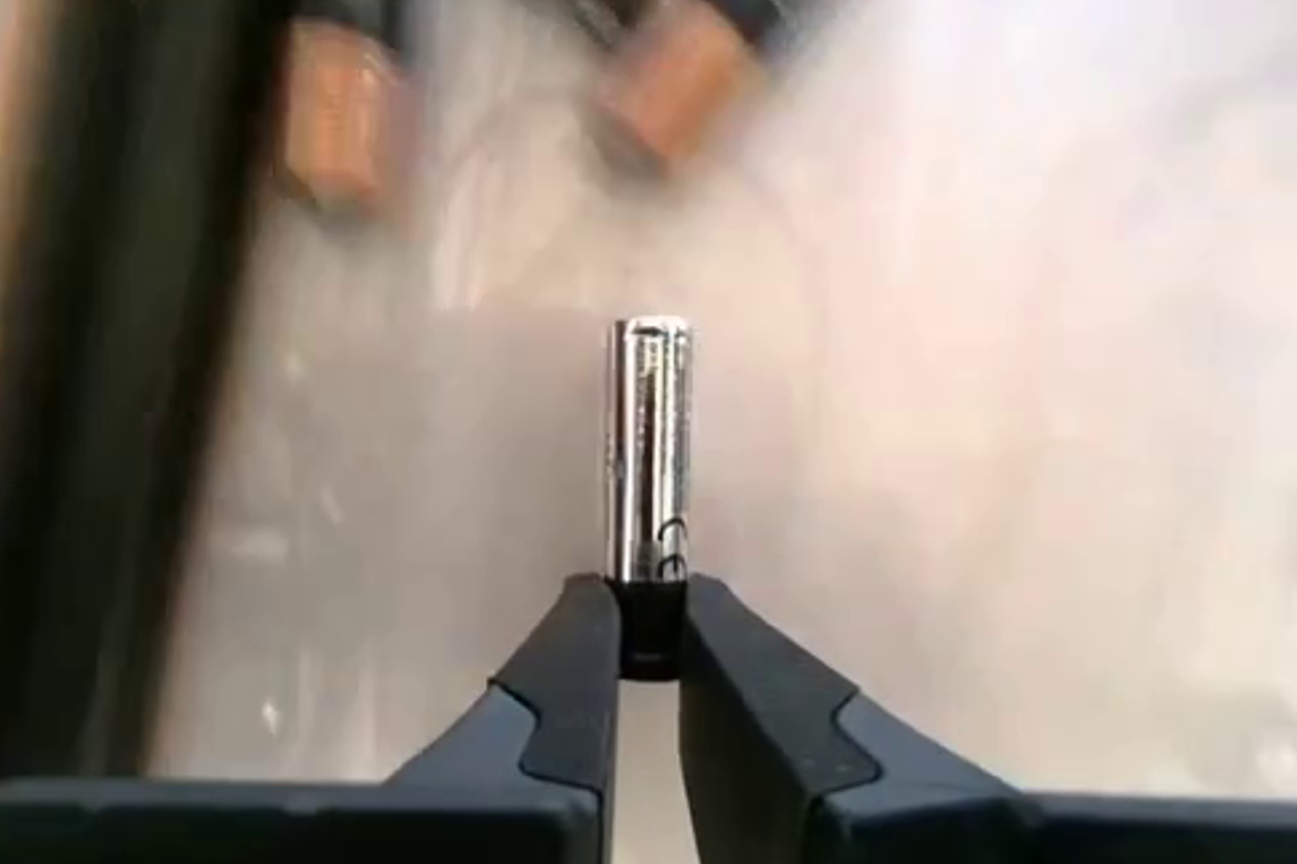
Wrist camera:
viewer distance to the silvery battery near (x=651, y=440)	10.5 cm
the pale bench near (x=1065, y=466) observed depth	11.6 cm
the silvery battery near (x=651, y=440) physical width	1.0 cm
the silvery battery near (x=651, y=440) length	3.2 cm
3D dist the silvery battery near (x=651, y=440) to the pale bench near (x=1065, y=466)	5.8 cm
